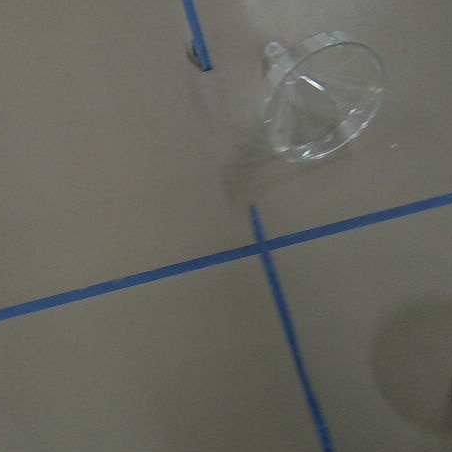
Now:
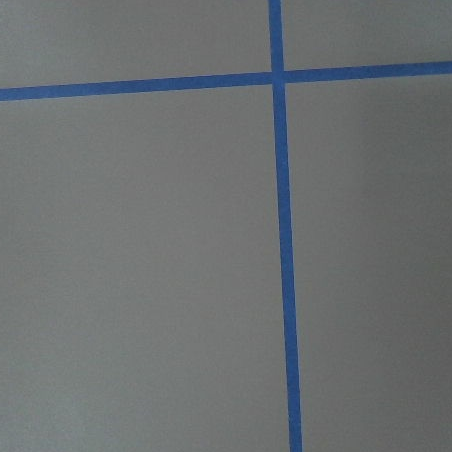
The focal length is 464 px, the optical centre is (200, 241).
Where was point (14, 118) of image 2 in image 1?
out of view
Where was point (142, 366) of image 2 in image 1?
out of view
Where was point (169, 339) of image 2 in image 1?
out of view
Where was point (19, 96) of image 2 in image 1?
out of view
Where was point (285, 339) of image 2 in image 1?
out of view
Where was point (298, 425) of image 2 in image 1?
out of view
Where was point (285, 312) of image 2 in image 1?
out of view
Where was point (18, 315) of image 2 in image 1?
out of view
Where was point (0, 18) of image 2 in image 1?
out of view
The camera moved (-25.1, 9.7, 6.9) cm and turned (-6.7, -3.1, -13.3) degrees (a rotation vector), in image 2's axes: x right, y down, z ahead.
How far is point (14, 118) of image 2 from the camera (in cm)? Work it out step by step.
In image 1: out of view, so can't triangulate
Depth ≈ 38.3 cm
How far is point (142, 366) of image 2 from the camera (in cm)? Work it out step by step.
In image 1: out of view, so can't triangulate
Depth ≈ 38.1 cm
